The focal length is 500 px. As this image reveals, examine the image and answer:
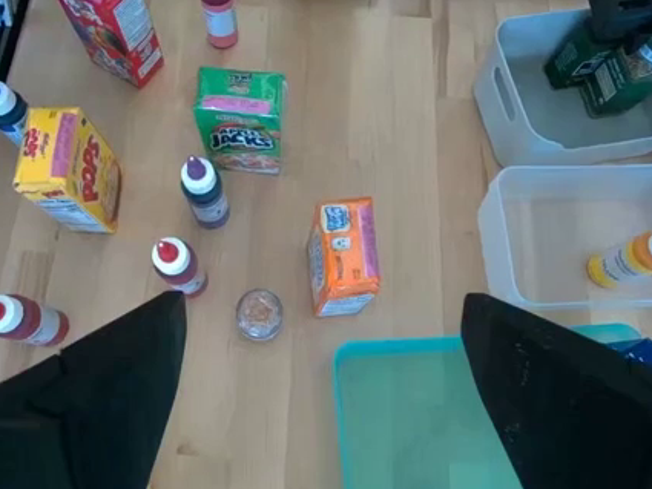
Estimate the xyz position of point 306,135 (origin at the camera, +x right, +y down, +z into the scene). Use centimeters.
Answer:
(-2.2, -11.5, 52.4)

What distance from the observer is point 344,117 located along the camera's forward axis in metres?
0.535

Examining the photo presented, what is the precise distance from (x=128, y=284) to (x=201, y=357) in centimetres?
10.0

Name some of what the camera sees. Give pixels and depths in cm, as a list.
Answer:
- flat green tray (454, 416): 45.8 cm
- yellow bottle (638, 255): 44.1 cm

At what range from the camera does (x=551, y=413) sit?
0.268 feet

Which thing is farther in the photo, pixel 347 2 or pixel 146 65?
pixel 347 2

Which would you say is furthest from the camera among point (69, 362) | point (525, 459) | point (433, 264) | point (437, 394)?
point (433, 264)

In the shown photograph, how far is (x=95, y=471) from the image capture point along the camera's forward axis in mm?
65

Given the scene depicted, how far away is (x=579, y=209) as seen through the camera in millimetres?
528

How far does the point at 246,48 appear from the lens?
54.9 centimetres

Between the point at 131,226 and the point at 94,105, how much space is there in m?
0.148

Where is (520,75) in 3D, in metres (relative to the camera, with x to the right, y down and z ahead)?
(0.215, -0.188, 0.566)

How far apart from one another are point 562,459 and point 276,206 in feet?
1.425

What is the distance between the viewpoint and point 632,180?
19.43 inches

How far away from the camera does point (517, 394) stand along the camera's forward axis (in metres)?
0.090

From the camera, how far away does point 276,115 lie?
1.291 ft

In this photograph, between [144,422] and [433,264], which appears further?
[433,264]

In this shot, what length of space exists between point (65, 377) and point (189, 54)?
0.542 metres
